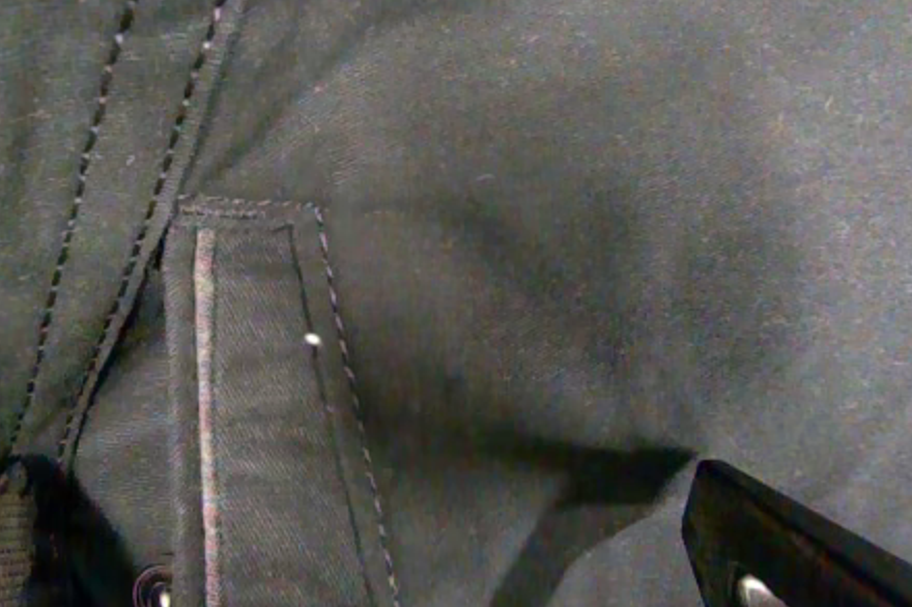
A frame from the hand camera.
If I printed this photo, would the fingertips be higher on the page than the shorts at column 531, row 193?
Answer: No.
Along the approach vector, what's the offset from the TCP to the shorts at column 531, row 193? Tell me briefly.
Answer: Estimated 1.9 centimeters.
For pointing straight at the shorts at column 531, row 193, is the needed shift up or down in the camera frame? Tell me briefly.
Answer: Up, in the camera frame.
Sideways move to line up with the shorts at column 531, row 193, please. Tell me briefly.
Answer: Best guess: 2.4 centimeters to the right.
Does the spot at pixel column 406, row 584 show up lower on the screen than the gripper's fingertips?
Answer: Yes.
